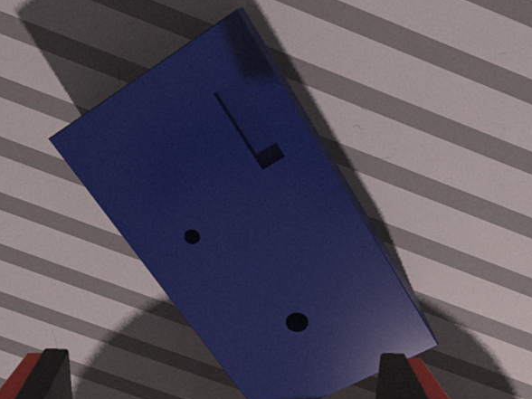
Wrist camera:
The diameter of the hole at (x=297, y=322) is 0.3 inches.
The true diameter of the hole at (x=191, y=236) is 0.2 inches.
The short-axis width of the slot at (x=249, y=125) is 0.3 inches.
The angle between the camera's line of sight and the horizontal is 70 degrees.
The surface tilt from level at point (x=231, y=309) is 0 degrees.
